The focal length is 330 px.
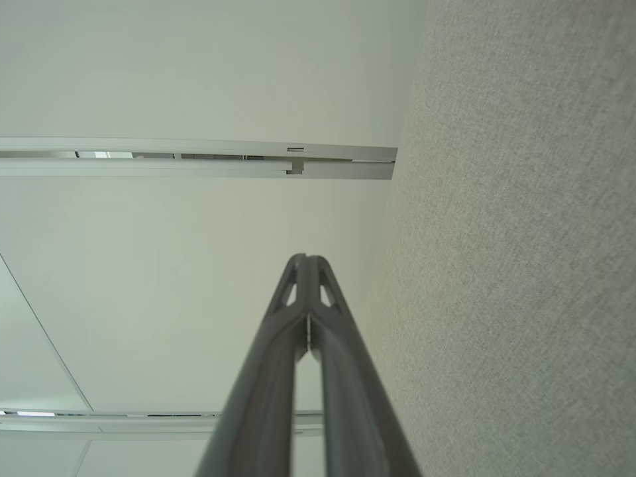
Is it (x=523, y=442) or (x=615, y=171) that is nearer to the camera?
(x=615, y=171)

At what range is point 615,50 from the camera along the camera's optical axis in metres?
0.136

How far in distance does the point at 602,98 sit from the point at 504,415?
184 mm

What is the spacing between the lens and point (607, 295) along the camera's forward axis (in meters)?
0.143

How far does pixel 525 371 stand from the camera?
19.3cm

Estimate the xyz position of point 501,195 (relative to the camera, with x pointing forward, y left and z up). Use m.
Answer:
(0.209, -0.113, 0.026)

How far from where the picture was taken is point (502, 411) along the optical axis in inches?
8.38

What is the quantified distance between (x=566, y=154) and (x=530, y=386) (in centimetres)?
12.6

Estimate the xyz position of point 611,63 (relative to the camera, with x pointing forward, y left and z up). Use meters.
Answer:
(0.138, -0.122, 0.073)

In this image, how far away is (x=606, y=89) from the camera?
5.53 inches

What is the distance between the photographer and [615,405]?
140 mm

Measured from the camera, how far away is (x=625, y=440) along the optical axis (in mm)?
136

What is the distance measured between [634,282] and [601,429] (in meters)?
0.068

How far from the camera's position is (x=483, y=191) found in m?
0.228

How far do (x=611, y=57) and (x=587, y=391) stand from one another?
5.76 inches

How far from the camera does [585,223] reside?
0.501ft

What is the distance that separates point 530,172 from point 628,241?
6.4cm

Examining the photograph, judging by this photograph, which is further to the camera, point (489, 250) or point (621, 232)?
point (489, 250)

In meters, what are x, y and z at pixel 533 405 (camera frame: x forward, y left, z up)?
(0.186, -0.119, -0.092)

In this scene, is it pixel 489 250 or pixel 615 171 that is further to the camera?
pixel 489 250

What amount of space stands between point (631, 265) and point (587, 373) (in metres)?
0.055
